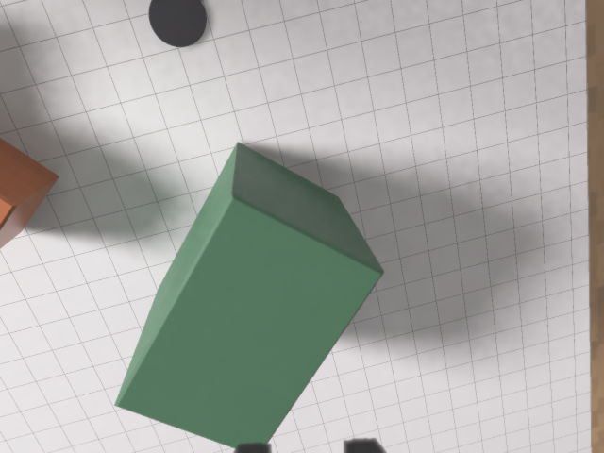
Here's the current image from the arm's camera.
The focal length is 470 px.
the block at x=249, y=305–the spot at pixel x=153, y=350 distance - 3.8 cm
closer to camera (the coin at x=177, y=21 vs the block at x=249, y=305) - the block
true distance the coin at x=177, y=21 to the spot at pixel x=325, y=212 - 11.0 cm
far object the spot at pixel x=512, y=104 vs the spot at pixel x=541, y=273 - the spot at pixel x=541, y=273
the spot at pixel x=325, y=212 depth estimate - 20.0 cm
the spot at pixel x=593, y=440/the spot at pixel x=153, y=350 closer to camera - the spot at pixel x=153, y=350
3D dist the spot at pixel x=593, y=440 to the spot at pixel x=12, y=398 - 137.7 cm
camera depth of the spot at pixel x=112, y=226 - 24.6 cm
